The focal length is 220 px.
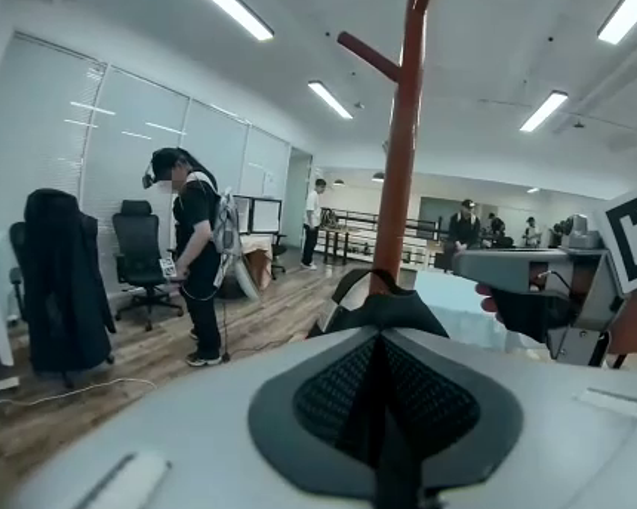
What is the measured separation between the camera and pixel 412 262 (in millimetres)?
4285

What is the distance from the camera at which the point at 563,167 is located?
265.0 cm

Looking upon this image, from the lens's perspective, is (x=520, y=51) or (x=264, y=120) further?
(x=264, y=120)

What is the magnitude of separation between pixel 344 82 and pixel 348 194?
235.8cm

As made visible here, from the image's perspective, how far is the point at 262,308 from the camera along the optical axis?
2.603 metres

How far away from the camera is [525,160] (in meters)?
3.056

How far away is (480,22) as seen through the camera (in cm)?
126.7

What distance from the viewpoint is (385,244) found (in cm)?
23.4

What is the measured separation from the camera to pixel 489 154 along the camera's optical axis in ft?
11.134

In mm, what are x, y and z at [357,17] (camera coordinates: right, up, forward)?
(283, 2956, 1859)

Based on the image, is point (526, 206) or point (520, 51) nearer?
point (520, 51)

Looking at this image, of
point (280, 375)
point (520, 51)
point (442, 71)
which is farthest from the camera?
point (442, 71)

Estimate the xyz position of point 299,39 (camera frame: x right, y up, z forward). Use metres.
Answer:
(-0.472, 3.034, 2.412)

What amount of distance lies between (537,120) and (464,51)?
4.722 ft

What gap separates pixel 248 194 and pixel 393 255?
12.289 feet

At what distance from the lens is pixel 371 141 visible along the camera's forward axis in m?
4.392

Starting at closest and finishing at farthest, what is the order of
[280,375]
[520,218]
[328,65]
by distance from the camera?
[280,375] < [328,65] < [520,218]

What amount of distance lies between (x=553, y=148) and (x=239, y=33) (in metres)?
6.159

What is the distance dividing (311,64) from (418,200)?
344.8cm

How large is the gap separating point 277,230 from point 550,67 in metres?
4.526

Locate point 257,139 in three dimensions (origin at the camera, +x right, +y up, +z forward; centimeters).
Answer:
(-109.0, 184.3, 346.2)

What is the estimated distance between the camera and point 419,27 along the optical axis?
0.167 metres

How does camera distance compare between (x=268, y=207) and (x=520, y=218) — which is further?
(x=520, y=218)
